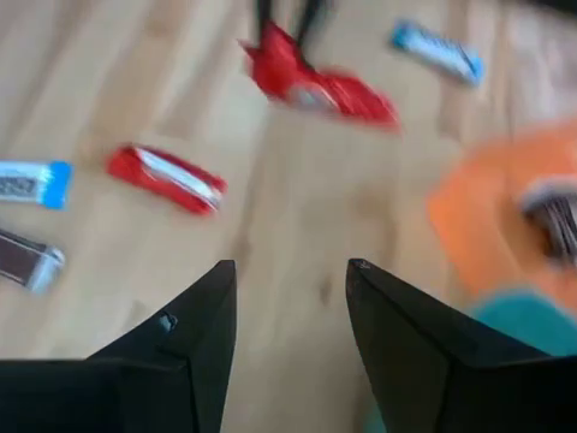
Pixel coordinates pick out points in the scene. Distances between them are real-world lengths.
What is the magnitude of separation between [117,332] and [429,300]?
0.747 ft

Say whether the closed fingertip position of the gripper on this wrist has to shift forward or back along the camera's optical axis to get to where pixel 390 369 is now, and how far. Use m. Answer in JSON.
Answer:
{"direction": "back", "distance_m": 0.028}

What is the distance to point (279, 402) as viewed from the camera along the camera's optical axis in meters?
0.26

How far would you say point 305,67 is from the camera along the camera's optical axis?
15.9cm

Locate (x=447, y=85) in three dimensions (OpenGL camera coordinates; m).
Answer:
(0.150, 0.123, -0.377)

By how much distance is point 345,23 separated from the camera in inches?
15.04

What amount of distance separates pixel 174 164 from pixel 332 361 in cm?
17.7

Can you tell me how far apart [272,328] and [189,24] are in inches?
10.81

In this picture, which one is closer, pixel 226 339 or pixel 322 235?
pixel 226 339

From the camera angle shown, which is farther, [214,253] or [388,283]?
[214,253]

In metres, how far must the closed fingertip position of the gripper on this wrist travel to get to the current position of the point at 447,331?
0.05

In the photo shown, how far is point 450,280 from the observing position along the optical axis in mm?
308

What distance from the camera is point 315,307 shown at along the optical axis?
281 mm

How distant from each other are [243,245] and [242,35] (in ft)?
0.65

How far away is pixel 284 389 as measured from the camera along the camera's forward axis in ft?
0.85

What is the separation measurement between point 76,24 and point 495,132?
387 millimetres

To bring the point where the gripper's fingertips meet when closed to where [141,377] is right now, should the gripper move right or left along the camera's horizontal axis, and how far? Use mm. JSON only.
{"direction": "left", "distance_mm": 19}

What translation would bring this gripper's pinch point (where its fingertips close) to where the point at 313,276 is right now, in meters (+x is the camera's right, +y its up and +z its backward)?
(0.014, -0.026, -0.179)

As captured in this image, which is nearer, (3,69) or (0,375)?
(0,375)

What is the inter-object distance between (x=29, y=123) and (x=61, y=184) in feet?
0.21

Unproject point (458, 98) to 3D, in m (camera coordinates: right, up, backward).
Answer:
(0.158, 0.111, -0.374)

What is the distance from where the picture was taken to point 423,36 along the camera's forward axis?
0.38 m

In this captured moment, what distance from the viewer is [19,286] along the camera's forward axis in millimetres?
247

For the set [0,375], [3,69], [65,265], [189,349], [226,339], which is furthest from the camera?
[3,69]

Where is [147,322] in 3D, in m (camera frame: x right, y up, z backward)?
(-0.025, -0.019, -0.068)

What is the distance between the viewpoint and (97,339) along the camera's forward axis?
0.25 meters

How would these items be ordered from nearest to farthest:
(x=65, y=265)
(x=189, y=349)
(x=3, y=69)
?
(x=189, y=349), (x=65, y=265), (x=3, y=69)
